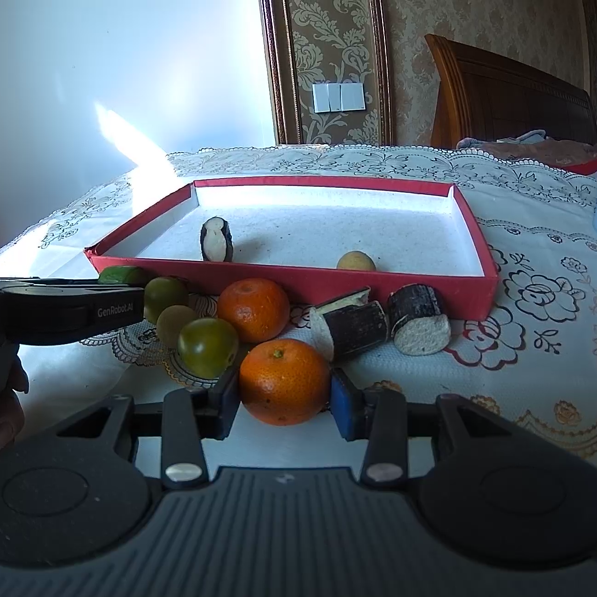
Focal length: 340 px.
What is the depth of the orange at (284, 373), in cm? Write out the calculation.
Actual span ~ 3.4 cm
Edge pixels: (284, 339), (284, 425)
Apparent span = 425 - 339 = 86 px
Depth = focal length * actual span / apparent span = 340 * 3.4 / 86 = 13.4 cm
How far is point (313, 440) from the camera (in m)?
0.15
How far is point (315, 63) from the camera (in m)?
0.83
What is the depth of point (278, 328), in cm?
20.1
